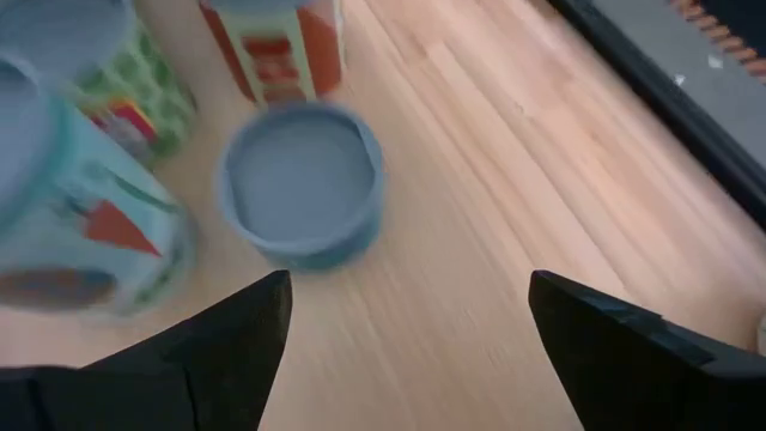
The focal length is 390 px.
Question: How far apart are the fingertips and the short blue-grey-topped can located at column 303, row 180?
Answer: approximately 65 millimetres

